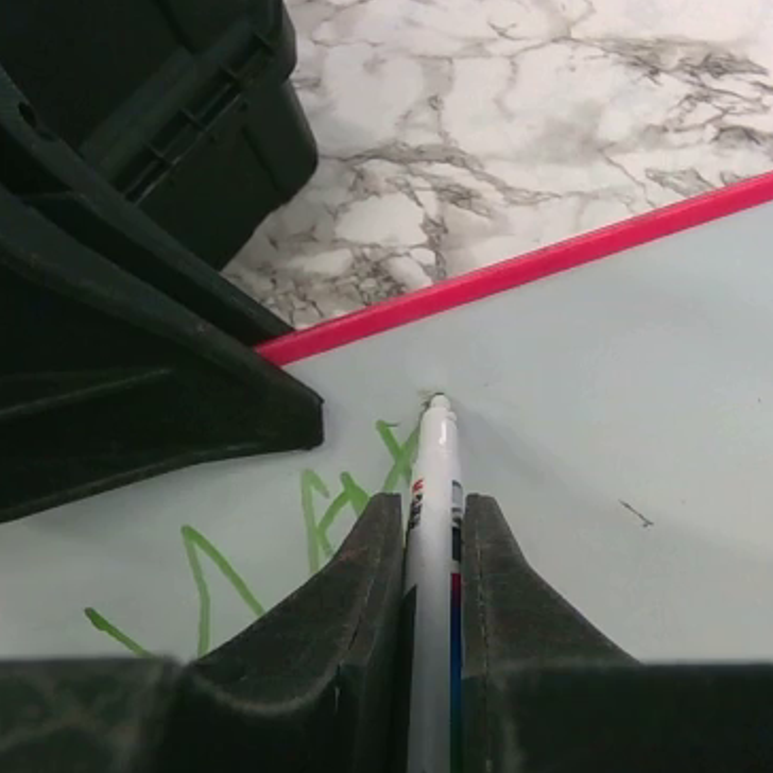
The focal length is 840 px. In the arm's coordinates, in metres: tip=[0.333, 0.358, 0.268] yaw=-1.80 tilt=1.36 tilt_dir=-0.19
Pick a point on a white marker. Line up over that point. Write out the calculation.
White marker: at (438, 497)
Spot straight below the gripper: (441, 518)
Error right in the picture ≈ 0.000 m
Error up in the picture ≈ 0.003 m
Picture right, in the arm's axes = (cos(yaw), sin(yaw)) = (cos(-1.80), sin(-1.80)) = (-0.227, -0.974)
Picture up, in the arm's axes = (-sin(yaw), cos(yaw)) = (0.974, -0.227)
Move = error right × picture right + error up × picture up = 0.000 × (-0.227, -0.974) + 0.003 × (0.974, -0.227) = (0.003, -0.001) m
Goal = tip + move = (0.333, 0.358) + (0.003, -0.001) = (0.336, 0.357) m
Length of the move = √(0.003² + (-0.001)²) = 0.003 m
Already lined up (within 0.02 m)? 0.003 < 0.02, so yes
